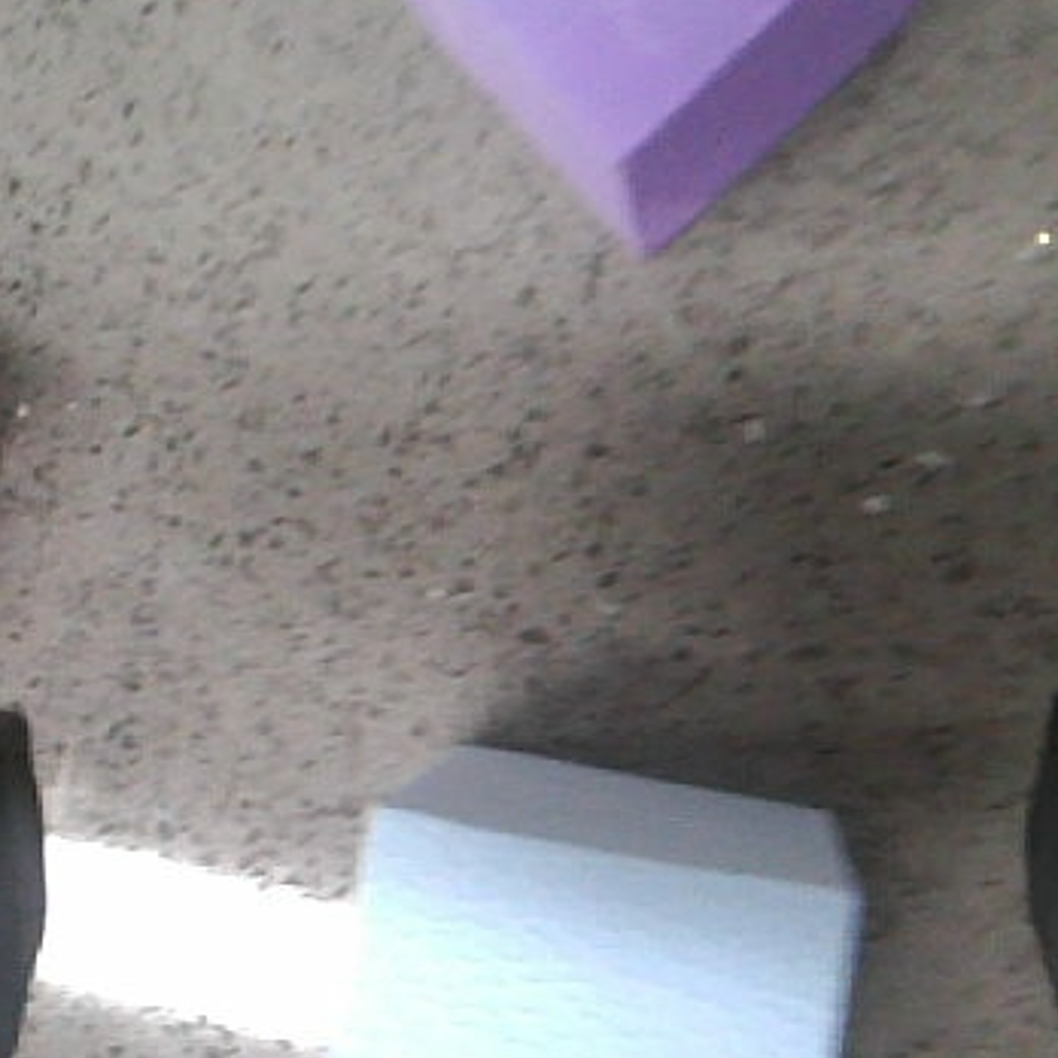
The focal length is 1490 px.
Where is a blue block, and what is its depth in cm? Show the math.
Location: (603, 977)
Edge pixels: (365, 955), (839, 1031)
Size in the image = sqrt((839 - 365)**2 + (1031 - 955)**2) = 480 px
Real size ~ 5.6 cm
Depth = focal length * real size / size in the image = 1490 * 5.6 / 480 = 17.4 cm
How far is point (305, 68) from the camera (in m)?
0.259
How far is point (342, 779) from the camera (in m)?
0.245
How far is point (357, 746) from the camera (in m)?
0.245
